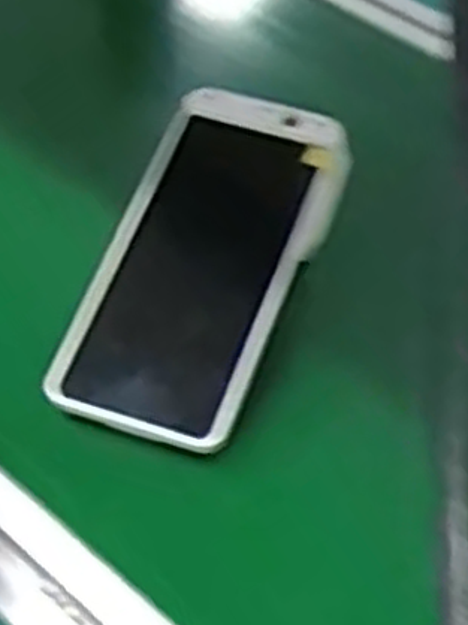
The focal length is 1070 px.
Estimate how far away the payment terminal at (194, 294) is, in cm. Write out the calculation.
Edge pixels: (283, 105), (123, 433)
Real size ≈ 17.0 cm
Size in the image = sqrt((283 - 123)^2 + (433 - 105)^2) = 365 px
Depth = focal length * real size / size in the image = 1070 * 17.0 / 365 = 49.8 cm
